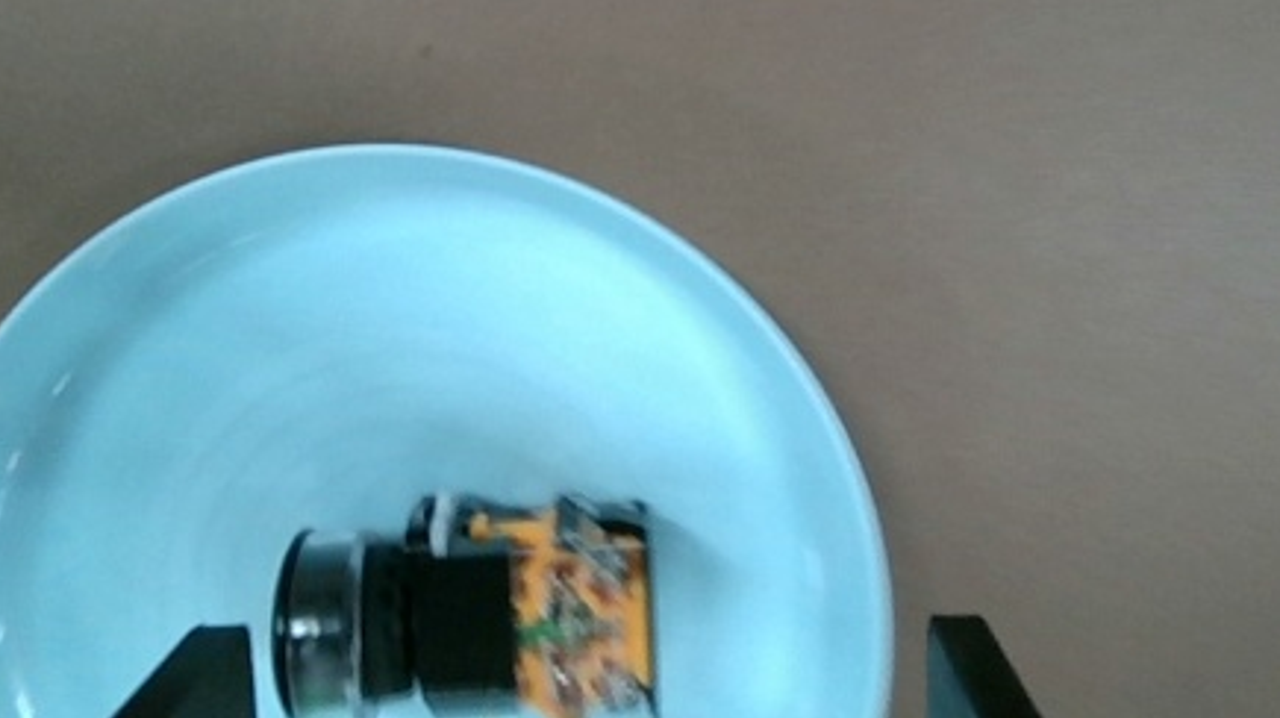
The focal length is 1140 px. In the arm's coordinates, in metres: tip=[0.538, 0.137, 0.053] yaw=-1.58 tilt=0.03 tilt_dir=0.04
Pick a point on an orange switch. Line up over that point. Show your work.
Orange switch: at (475, 610)
Going straight down, the gripper lands at: (613, 539)
Error right in the picture ≈ -0.025 m
Error up in the picture ≈ -0.010 m
Picture right, in the arm's axes = (cos(yaw), sin(yaw)) = (cos(-1.58), sin(-1.58)) = (-0.009, -1.000)
Picture up, in the arm's axes = (-sin(yaw), cos(yaw)) = (1.000, -0.009)
Move = error right × picture right + error up × picture up = -0.025 × (-0.009, -1.000) + (-0.010) × (1.000, -0.009) = (-0.010, 0.025) m
New position = tip + move = (0.538, 0.137) + (-0.010, 0.025) = (0.528, 0.162) m
Length of the move = √((-0.010)² + 0.025²) = 0.027 m
Lined up to begin with (within 0.02 m)? 0.027 ≥ 0.02, so no
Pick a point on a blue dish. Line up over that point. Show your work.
Blue dish: at (45, 384)
Going straight down, the gripper lands at: (613, 539)
Error right in the picture ≈ -0.112 m
Error up in the picture ≈ 0.028 m
Picture right, in the arm's axes = (cos(yaw), sin(yaw)) = (cos(-1.58), sin(-1.58)) = (-0.009, -1.000)
Picture up, in the arm's axes = (-sin(yaw), cos(yaw)) = (1.000, -0.009)
Move = error right × picture right + error up × picture up = -0.112 × (-0.009, -1.000) + 0.028 × (1.000, -0.009) = (0.029, 0.112) m
New position = tip + move = (0.538, 0.137) + (0.029, 0.112) = (0.567, 0.249) m
Length of the move = √(0.029² + 0.112²) = 0.116 m
Lined up to begin with (within 0.02 m)? 0.116 ≥ 0.02, so no
